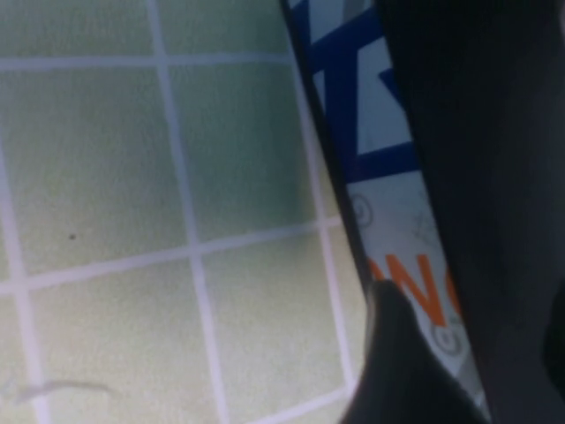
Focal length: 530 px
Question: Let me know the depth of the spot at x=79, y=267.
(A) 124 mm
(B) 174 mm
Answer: (A) 124 mm

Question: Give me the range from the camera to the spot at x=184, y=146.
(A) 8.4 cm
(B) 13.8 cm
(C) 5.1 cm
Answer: (B) 13.8 cm

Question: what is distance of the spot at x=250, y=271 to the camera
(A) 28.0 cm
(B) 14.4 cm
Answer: (B) 14.4 cm

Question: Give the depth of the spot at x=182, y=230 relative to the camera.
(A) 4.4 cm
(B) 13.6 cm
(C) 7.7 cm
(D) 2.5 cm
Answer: (B) 13.6 cm

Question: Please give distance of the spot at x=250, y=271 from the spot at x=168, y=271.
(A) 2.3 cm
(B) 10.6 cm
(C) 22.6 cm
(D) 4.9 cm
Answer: (A) 2.3 cm

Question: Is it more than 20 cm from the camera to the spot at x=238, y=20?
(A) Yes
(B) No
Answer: (B) No

